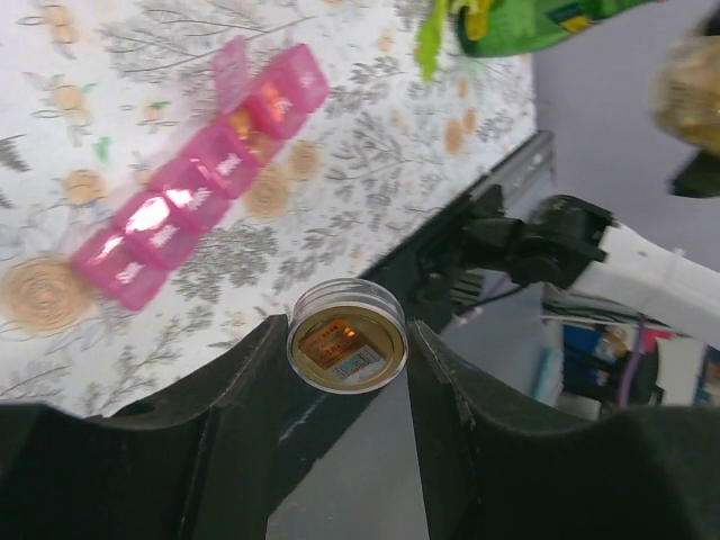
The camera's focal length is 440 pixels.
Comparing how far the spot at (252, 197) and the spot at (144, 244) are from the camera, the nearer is the spot at (144, 244).
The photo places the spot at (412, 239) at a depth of 45.4 cm.
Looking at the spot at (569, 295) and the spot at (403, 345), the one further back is the spot at (569, 295).
